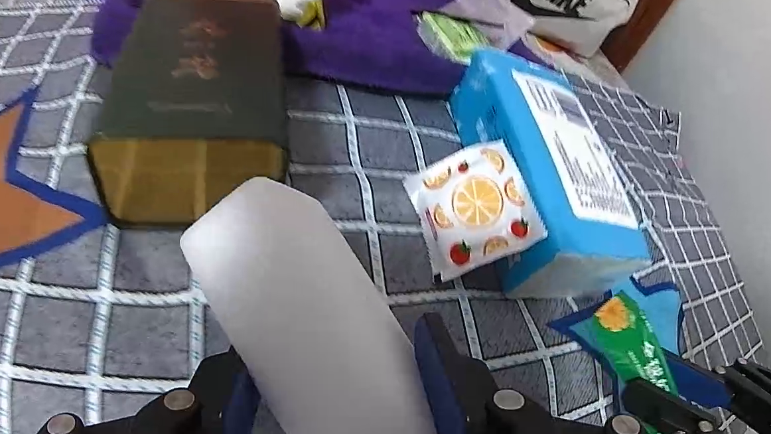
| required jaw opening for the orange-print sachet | 6 centimetres |
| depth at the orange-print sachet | 20 centimetres |
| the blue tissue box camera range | 19 centimetres |
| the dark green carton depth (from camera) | 14 centimetres |
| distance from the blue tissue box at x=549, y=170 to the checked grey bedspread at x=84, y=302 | 23 centimetres |
